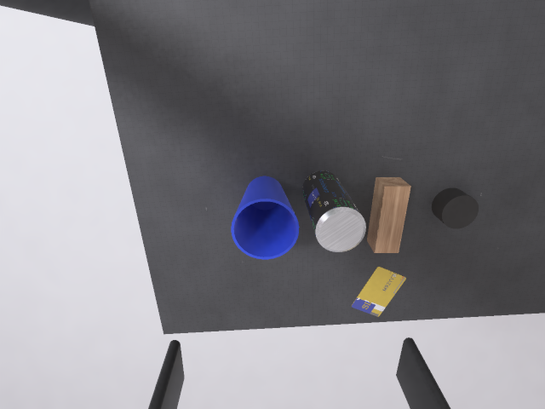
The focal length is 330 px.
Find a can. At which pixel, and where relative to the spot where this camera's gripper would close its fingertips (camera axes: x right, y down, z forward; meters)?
(332, 212), offset (0.054, -0.043, 0.227)

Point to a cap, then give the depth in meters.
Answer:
[455, 208], 0.452 meters

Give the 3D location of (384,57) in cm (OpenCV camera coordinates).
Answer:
(13.6, -17.9, 40.5)

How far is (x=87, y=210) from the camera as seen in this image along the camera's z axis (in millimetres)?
1326

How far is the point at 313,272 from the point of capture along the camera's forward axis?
52.3 cm

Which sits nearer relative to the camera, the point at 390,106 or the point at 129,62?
the point at 129,62

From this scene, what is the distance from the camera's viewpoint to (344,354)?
1.66 meters

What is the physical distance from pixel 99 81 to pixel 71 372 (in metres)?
1.42

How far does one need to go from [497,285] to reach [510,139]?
0.24 m

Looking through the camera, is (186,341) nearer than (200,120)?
No

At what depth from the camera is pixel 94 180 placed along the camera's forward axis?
4.193 feet

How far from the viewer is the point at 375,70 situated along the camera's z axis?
0.41m

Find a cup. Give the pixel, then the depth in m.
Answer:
[265,221], 0.448 m

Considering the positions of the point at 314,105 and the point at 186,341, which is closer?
the point at 314,105

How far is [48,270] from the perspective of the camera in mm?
1428

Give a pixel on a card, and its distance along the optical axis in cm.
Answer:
[378,291], 54.0 cm

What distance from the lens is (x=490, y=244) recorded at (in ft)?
1.68

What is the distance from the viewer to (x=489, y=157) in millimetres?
458

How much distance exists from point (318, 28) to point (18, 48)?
46.32 inches

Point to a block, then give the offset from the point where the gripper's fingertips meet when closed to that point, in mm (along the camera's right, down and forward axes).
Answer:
(387, 214), offset (148, -38, 334)

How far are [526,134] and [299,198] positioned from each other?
31.6 centimetres

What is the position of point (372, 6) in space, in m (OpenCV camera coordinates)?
(0.115, -0.228, 0.384)
